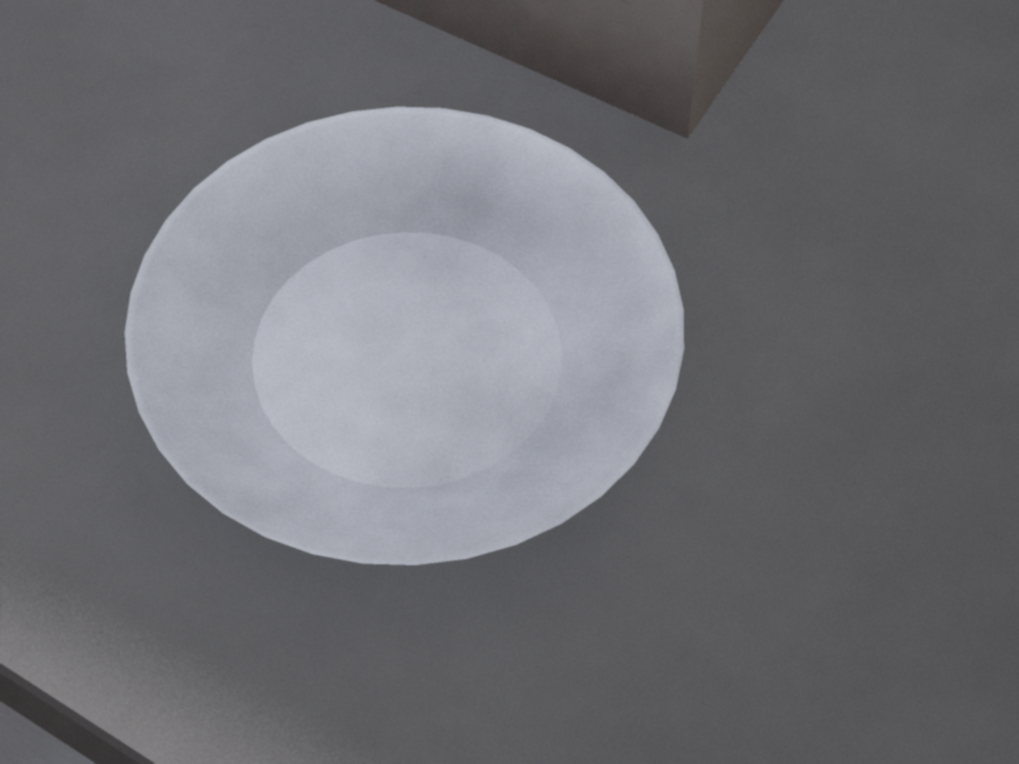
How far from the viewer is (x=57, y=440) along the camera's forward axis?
0.739 m

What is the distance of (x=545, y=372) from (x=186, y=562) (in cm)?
13.0

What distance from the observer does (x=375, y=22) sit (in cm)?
83.8

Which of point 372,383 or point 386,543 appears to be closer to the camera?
point 386,543

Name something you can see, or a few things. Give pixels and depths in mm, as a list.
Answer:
- plate [404,335]: 758 mm

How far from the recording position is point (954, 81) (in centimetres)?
82.5

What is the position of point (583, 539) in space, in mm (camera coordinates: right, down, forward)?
(23, 49, 721)

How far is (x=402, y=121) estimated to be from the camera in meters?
0.784

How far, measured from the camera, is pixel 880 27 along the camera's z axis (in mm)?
839

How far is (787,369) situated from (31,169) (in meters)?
0.267

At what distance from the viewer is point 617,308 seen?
752 millimetres

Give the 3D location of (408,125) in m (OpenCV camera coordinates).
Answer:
(-0.034, -0.086, 0.784)

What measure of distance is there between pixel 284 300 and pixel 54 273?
7.9 cm

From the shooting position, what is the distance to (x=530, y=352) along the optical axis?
29.70 inches

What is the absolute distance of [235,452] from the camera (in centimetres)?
72.2

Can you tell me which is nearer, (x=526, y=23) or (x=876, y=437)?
(x=876, y=437)

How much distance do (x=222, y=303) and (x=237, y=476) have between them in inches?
2.77

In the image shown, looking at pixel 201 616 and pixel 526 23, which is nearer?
pixel 201 616
